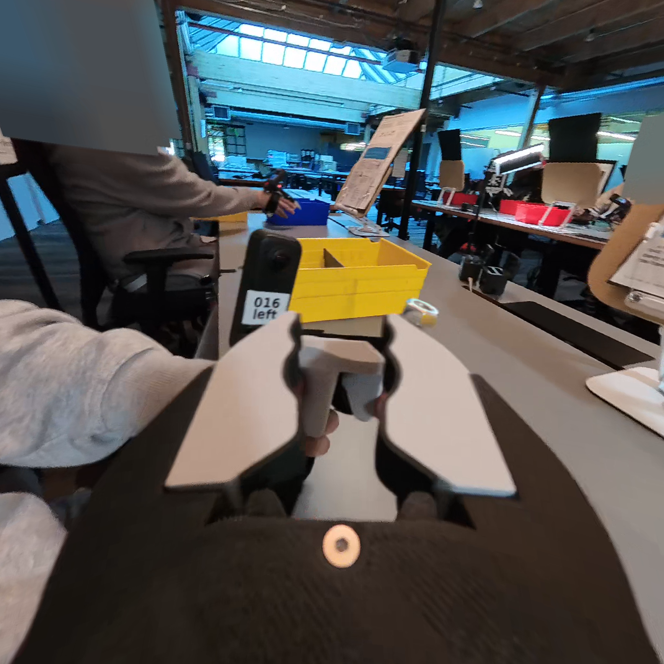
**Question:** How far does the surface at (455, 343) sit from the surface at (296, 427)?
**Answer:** Roughly 0.48 meters

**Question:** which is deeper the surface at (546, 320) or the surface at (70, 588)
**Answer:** The surface at (546, 320)

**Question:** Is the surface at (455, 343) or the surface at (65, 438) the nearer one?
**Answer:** The surface at (65, 438)

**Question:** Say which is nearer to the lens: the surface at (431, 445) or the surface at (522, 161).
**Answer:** The surface at (431, 445)

